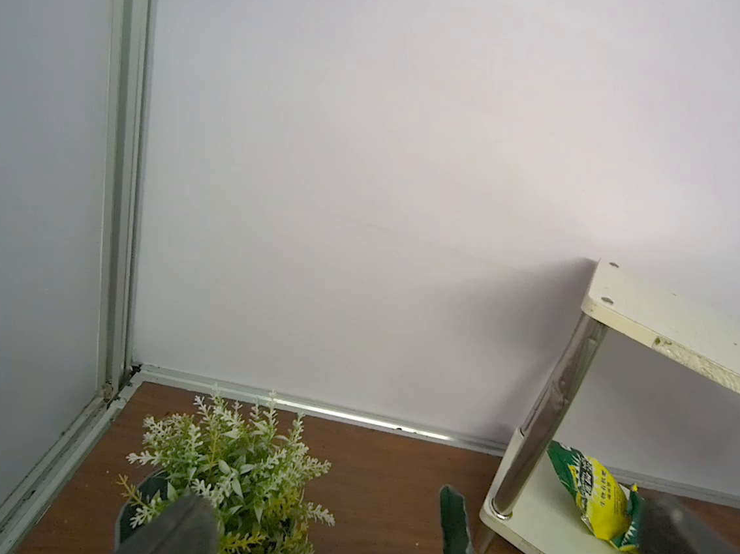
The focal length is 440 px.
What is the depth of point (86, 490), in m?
0.465
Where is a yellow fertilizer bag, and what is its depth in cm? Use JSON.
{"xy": [608, 507], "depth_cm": 54.7}
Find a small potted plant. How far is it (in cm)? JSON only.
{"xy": [225, 455], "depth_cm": 34.7}
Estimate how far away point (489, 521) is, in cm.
52.1
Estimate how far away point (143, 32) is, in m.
0.473
